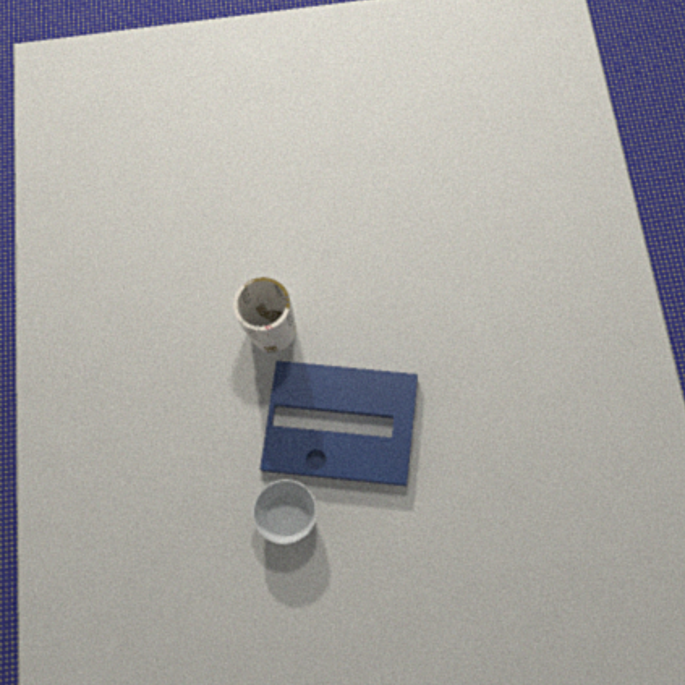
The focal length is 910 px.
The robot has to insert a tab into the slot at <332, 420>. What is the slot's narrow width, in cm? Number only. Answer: 2
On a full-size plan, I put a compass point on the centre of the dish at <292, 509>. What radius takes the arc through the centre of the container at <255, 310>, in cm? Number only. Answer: 19
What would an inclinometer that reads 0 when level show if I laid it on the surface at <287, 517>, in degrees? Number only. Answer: 0
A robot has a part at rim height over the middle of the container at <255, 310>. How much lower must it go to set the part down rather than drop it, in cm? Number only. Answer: 7
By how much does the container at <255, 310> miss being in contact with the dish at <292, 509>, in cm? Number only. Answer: 13
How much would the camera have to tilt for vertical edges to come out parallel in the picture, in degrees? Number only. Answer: 71
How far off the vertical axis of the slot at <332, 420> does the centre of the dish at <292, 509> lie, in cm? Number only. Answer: 10
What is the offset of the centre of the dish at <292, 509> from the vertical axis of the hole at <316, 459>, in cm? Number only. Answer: 6
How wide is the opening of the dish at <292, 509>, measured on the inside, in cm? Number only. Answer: 6
